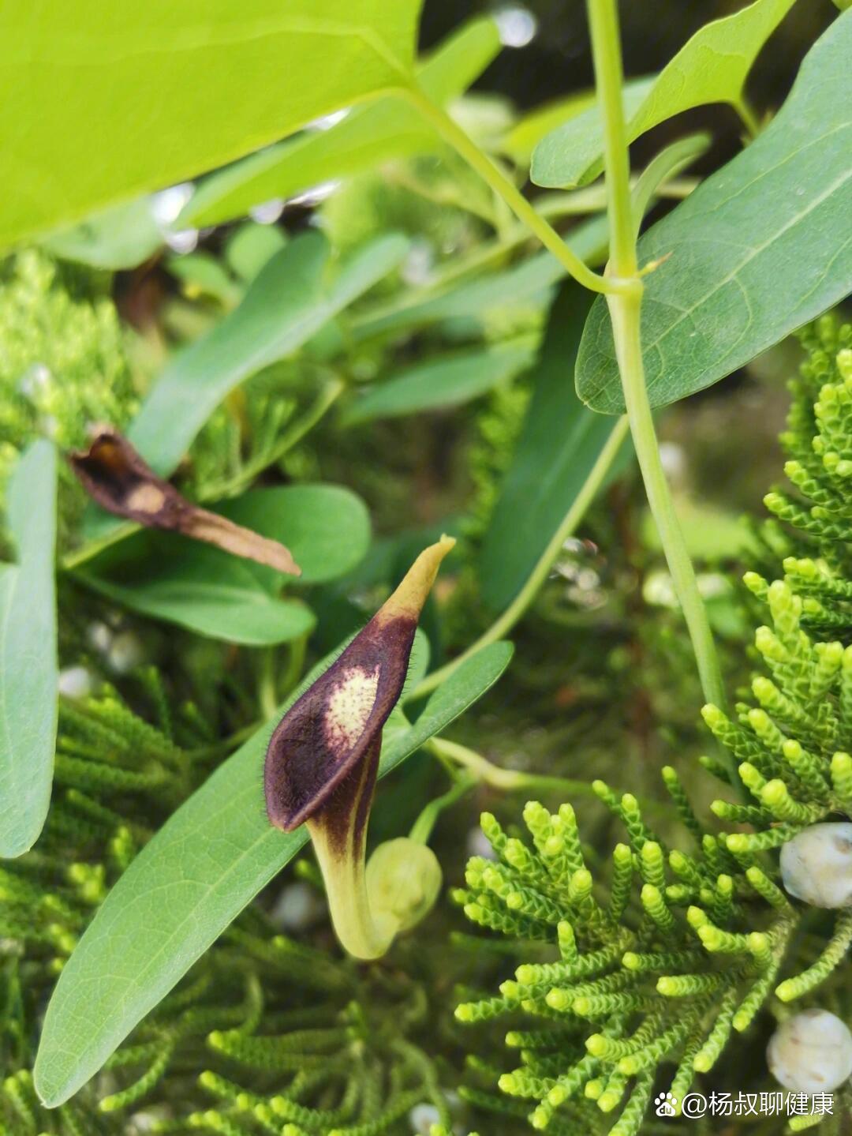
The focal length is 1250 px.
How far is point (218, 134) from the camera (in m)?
0.10
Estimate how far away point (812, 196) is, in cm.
10.7
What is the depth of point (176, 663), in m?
0.15
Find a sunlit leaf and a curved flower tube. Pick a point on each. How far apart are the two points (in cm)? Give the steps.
Sunlit leaf: at (199, 892), depth ≈ 10.3 cm
Curved flower tube: at (349, 761), depth ≈ 9.4 cm
Gap in the image plane ≈ 1.8 cm
Depth gap = 10.3 - 9.4 = 0.9 cm
Total distance = sqrt(gap in the image plane^2 + depth gap^2) = sqrt(1.8^2 + 0.9^2) = 2.0 cm
